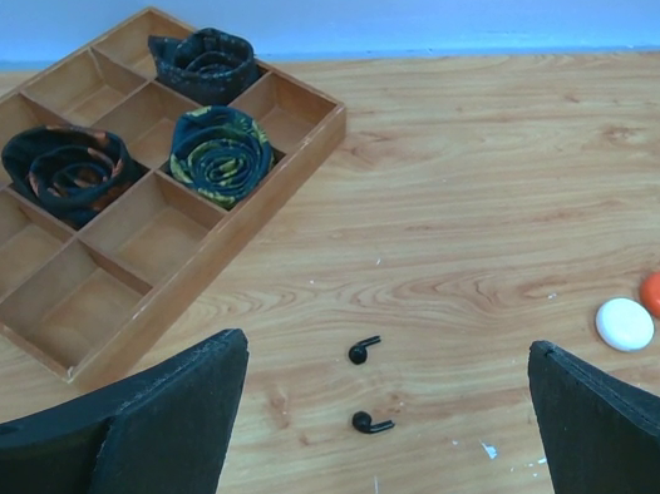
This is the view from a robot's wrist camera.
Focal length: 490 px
State the lateral offset of the wooden compartment tray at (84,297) with respect to the gripper tips. Roughly is fine.

Compared with the fingertips, the wooden compartment tray sits off to the side by 26cm to the left.

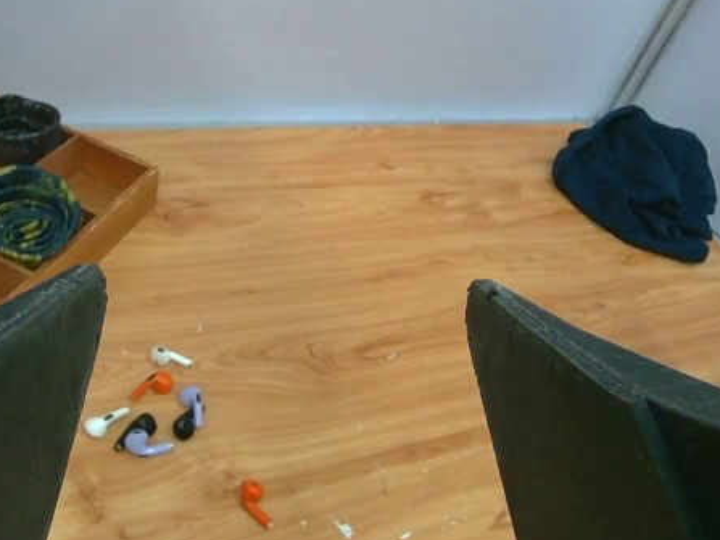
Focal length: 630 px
State the lateral offset of the orange earbud at (250,492) with respect to the gripper tips. Roughly is fine.

Compared with the fingertips, the orange earbud at (250,492) sits off to the side by 2cm to the left.

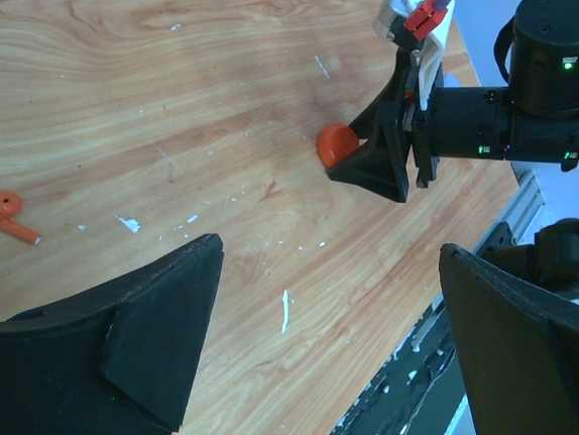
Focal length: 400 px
State the lateral offset of the orange earbud at (10,200) with respect to the gripper tips. Roughly is fine.

Compared with the fingertips, the orange earbud at (10,200) sits off to the side by 17cm to the left.

